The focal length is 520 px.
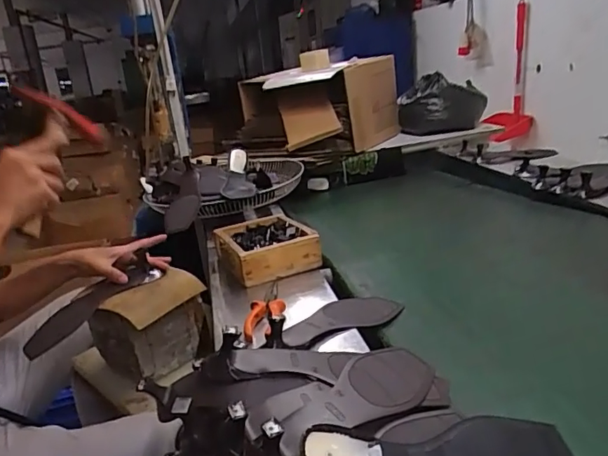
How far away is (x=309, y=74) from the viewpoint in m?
1.80

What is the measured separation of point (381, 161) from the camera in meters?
1.78

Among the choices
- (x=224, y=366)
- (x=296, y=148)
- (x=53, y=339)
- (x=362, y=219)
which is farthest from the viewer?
(x=296, y=148)

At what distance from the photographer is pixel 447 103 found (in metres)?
1.93

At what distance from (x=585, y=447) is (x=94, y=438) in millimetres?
539

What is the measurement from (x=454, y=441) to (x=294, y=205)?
42.37 inches

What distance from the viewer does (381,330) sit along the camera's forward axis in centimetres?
73.0

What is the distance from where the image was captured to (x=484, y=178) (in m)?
1.52

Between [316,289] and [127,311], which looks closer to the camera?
[127,311]

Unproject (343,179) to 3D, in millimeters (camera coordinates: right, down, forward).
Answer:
(132, -163, 1760)

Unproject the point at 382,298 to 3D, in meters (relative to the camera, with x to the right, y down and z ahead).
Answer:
(0.123, 0.111, 0.819)

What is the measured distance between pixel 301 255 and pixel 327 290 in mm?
92

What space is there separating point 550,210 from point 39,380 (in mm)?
1092

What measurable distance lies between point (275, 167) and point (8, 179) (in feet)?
3.10

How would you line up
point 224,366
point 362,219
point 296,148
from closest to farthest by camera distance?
point 224,366 → point 362,219 → point 296,148

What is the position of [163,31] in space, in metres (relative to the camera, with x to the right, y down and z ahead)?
(-0.430, -0.596, 1.575)

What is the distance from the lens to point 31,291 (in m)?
0.91

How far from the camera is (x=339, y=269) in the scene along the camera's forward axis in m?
0.96

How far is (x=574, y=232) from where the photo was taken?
100.3cm

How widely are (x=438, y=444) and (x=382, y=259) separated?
0.55 metres

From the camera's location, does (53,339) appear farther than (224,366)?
Yes

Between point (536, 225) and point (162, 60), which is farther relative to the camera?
point (162, 60)

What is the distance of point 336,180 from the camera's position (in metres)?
1.75
